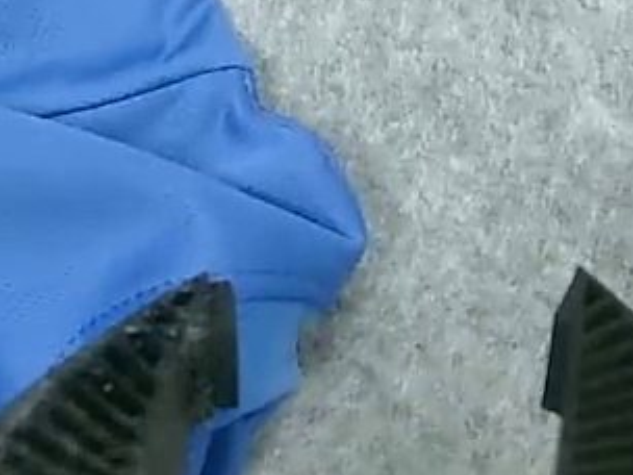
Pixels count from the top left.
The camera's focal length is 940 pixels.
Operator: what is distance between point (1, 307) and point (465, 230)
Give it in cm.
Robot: roughly 9.3 cm
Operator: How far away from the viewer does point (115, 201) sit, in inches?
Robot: roughly 6.8 in
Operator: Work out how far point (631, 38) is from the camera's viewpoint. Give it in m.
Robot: roughly 0.214 m
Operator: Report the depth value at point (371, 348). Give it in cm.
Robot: roughly 18.8 cm
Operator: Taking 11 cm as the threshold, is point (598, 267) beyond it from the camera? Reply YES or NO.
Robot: YES
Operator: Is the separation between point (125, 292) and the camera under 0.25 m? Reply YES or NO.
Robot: YES
